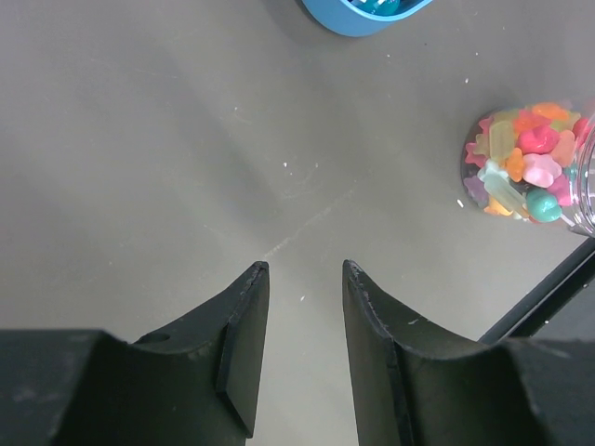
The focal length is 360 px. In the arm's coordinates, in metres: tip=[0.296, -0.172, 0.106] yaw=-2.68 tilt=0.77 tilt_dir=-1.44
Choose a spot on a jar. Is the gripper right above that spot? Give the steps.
Jar: at (527, 171)
Where the gripper would land: (263, 233)
Gap right in the picture ~ 0.159 m
Gap up in the picture ~ 0.038 m
Picture right, in the arm's axes = (cos(yaw), sin(yaw)) = (cos(-2.68), sin(-2.68)) = (-0.895, -0.445)
Picture up, in the arm's axes = (-sin(yaw), cos(yaw)) = (0.445, -0.895)
Move = gap right * picture right + gap up * picture up = 0.159 * (-0.895, -0.445) + 0.038 * (0.445, -0.895) = (-0.125, -0.105) m
Goal = tip + move = (0.296, -0.172) + (-0.125, -0.105) = (0.171, -0.277) m
Distance to move = sqrt((-0.125)**2 + (-0.105)**2) = 0.163 m
Lined up (within 0.02 m)? 0.163 >= 0.02, so no
